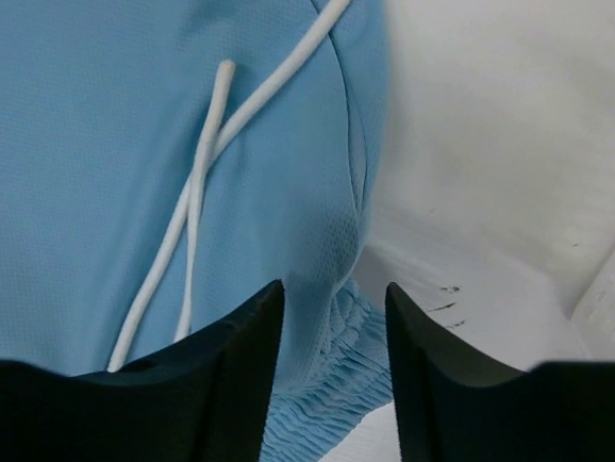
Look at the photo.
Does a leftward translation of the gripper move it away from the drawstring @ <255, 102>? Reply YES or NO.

NO.

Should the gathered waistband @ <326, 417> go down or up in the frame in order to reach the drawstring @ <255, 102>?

Up.

